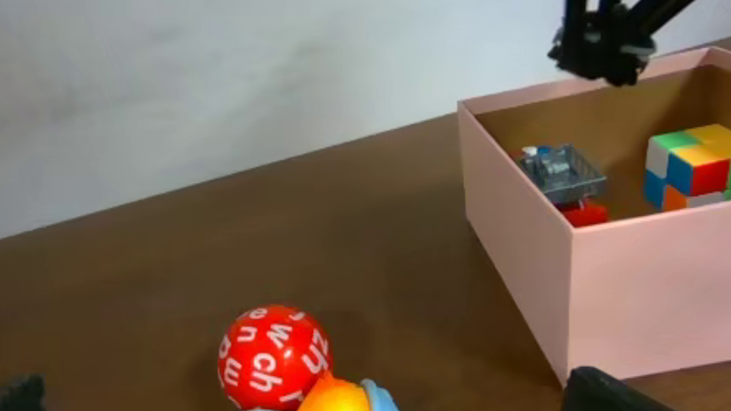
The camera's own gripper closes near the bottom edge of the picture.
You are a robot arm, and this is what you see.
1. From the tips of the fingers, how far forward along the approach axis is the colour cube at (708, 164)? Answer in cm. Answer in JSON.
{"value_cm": 24.5}
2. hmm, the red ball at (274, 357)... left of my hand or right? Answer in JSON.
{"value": "left"}
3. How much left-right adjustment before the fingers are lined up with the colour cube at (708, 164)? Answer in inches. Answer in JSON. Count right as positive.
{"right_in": 9.9}
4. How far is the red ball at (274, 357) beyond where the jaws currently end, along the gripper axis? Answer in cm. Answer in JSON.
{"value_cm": 14.2}
